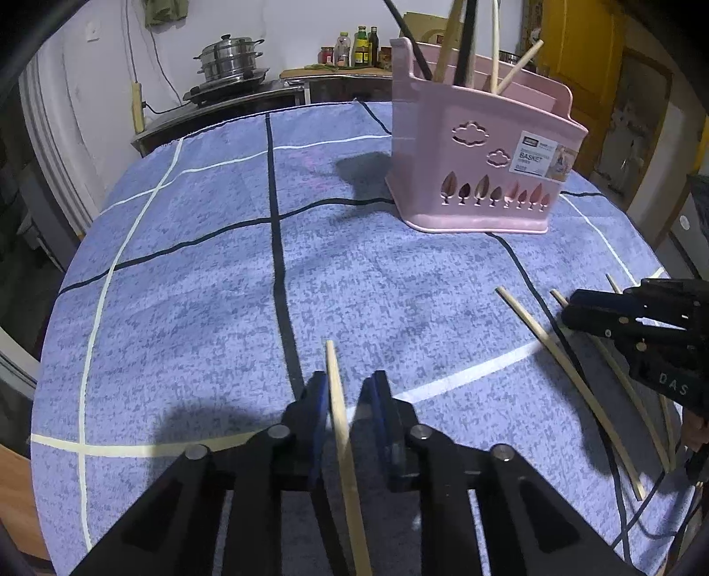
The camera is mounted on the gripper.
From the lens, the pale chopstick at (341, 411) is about 0.117 m away.
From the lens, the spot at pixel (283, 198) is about 0.212 m away.
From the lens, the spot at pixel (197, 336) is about 0.137 m away.
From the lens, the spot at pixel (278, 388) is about 0.122 m away.
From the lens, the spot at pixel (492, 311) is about 0.148 m away.
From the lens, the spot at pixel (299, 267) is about 0.163 m away.
